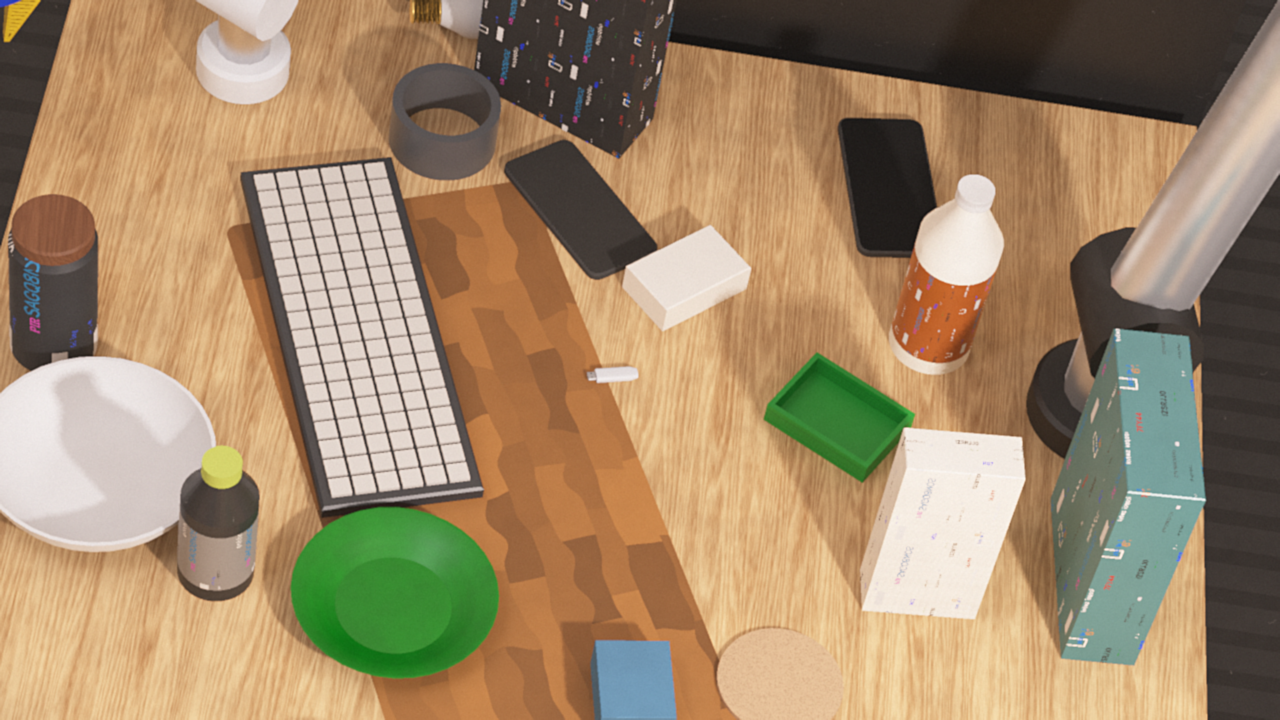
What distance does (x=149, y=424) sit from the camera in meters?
2.69

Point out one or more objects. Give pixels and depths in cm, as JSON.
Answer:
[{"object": "bottle", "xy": [218, 527], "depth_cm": 253.3}, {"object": "block", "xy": [686, 277], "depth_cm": 283.8}]

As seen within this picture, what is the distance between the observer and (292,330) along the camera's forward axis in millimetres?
2767

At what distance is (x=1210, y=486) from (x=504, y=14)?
50.51 inches

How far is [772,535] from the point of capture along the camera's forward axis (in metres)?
2.72

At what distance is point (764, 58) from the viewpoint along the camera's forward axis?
3053mm

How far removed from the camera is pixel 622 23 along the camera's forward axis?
2.84 metres

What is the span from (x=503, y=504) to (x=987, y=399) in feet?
1.40

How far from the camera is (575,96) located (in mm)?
2927

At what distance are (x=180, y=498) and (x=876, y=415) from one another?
60.0 cm

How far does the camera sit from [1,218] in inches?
151.94

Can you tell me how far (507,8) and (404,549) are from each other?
1.690 feet

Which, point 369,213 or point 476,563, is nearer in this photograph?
point 476,563

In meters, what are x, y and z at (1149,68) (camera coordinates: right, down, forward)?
(0.459, -0.262, 3.067)

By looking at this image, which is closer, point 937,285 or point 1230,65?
point 937,285

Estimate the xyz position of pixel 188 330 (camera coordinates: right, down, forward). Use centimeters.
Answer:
(-36.7, -2.4, 277.1)

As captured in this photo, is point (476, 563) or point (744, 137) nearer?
point (476, 563)

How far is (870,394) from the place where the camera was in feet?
9.19
